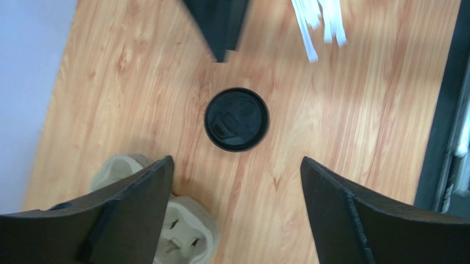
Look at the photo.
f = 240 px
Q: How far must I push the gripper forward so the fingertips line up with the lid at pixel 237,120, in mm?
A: about 133 millimetres
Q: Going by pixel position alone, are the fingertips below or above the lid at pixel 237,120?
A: below
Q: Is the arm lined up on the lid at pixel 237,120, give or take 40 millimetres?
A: no
